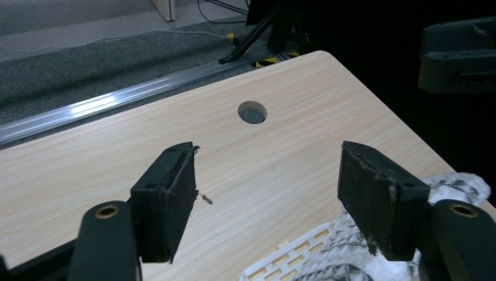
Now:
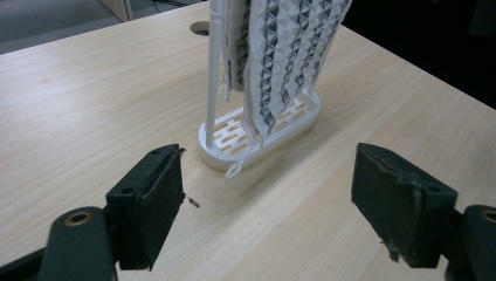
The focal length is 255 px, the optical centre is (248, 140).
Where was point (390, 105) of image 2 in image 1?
hidden
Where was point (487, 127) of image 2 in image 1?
out of view
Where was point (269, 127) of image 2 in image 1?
out of view
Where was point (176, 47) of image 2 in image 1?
[221, 138]
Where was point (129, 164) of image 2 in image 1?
out of view
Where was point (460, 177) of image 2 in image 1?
out of view
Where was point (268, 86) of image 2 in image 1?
out of view
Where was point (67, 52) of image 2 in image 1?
[112, 136]
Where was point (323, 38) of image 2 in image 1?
hidden
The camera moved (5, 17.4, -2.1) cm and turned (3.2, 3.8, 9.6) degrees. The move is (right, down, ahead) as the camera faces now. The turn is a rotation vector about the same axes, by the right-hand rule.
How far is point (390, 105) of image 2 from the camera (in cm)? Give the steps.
Match in image 1: hidden, so can't triangulate
Depth by eye ≈ 37.7 cm
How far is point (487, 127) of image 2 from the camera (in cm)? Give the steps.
Match in image 1: out of view, so can't triangulate
Depth by eye ≈ 37.7 cm
